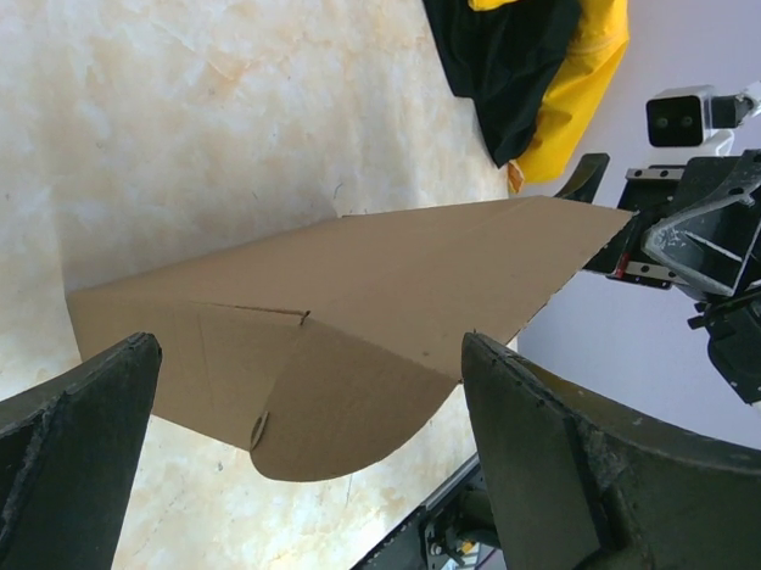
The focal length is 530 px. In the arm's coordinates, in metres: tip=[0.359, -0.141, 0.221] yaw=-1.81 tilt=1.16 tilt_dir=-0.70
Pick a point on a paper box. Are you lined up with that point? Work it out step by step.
Paper box: pixel (308, 323)
Where the gripper would land if lowered straight down: (42, 335)
Gap right in the image: about 0.020 m
Gap up in the image: about 0.006 m
Image right, in the arm's axes = (cos(yaw), sin(yaw)) = (cos(-1.81), sin(-1.81)) = (-0.237, -0.972)
Image up, in the arm's axes = (-sin(yaw), cos(yaw)) = (0.972, -0.237)
Move = gap right * image right + gap up * image up = 0.020 * (-0.237, -0.972) + 0.006 * (0.972, -0.237) = (0.001, -0.021) m
Goal = tip + move = (0.359, -0.141) + (0.001, -0.021) = (0.360, -0.162) m
Distance to move = sqrt(0.001^2 + (-0.021)^2) = 0.021 m
Lined up (within 0.02 m)? 0.021 >= 0.02, so no
